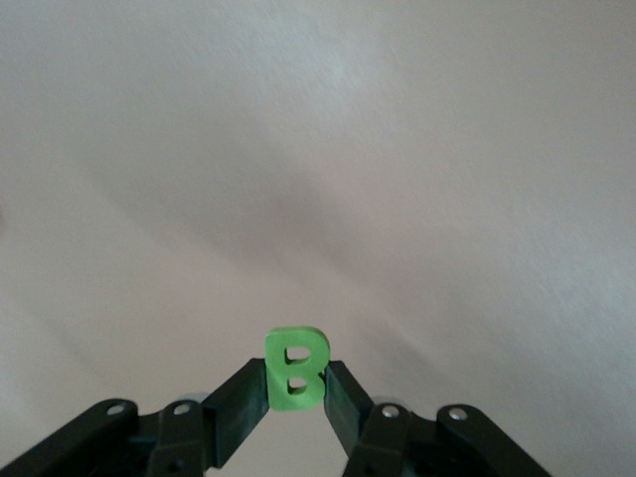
I want to know how far the point at 427,172 is from the camera.
about 22.1 centimeters

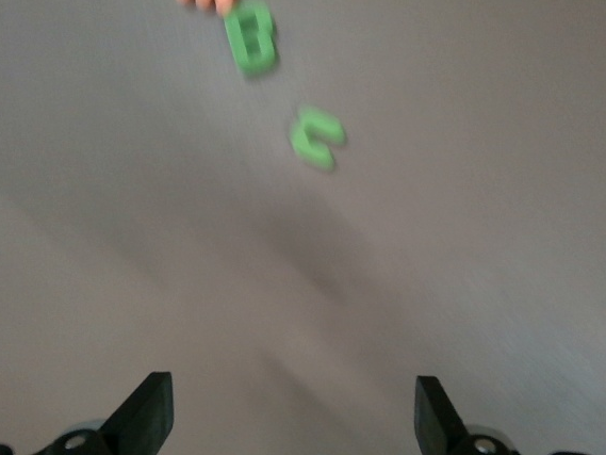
I want to know how far the point at 66,304 is from the camera.
about 24.7 centimeters

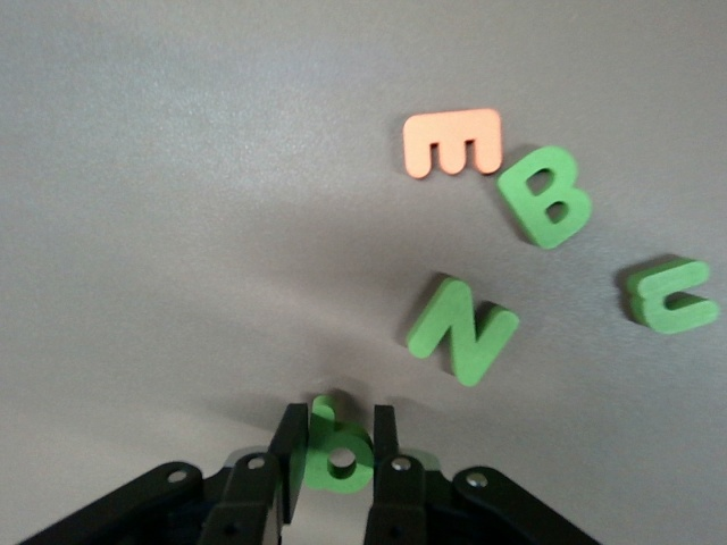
I want to know how far the point at 704,215 is from the camera.
about 15.4 centimeters

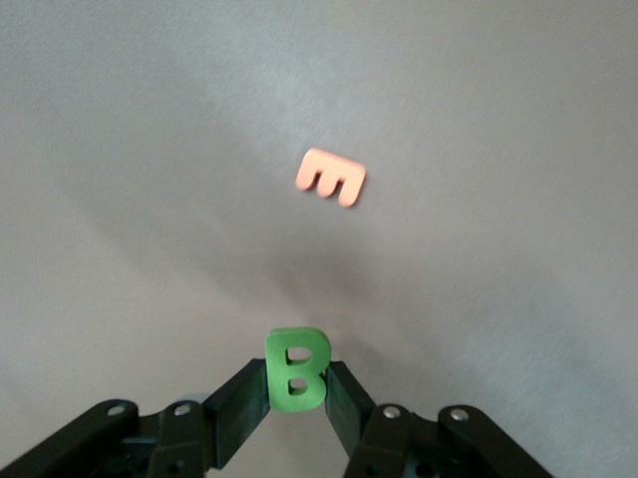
I want to know how far the point at 481,208 is from the camera.
about 19.1 centimeters

